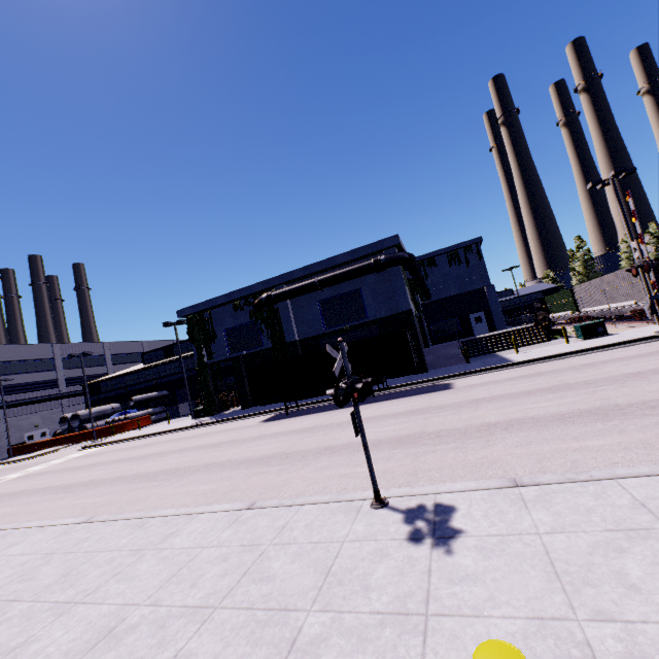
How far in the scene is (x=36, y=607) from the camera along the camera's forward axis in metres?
4.93

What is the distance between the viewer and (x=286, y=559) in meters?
4.62

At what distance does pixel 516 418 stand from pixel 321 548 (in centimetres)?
723

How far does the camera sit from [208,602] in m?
4.09

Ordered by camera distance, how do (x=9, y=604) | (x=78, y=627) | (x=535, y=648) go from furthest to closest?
(x=9, y=604), (x=78, y=627), (x=535, y=648)

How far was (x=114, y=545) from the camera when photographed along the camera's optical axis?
652 cm

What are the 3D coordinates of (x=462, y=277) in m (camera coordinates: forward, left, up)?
(52.28, -21.16, 8.25)

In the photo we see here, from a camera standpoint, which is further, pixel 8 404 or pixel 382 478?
pixel 8 404

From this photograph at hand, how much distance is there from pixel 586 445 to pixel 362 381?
4.80m

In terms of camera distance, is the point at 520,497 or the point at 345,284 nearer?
the point at 520,497

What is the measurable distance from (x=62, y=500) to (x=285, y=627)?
44.8 ft

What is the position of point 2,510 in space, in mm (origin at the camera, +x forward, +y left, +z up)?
(13297, 13193, -7293)

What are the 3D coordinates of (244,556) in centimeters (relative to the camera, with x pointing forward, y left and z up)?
(497, 128, -342)

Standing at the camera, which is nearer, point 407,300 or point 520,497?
point 520,497

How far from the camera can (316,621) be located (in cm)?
339

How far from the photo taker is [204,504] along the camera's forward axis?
27.7ft

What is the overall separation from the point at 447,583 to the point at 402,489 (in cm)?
243

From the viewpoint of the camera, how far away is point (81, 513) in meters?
10.2

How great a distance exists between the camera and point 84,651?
148 inches

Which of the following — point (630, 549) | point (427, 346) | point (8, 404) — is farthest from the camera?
point (8, 404)

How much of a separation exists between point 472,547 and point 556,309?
45.4 meters

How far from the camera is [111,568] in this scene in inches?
219

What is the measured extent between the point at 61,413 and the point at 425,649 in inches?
2508
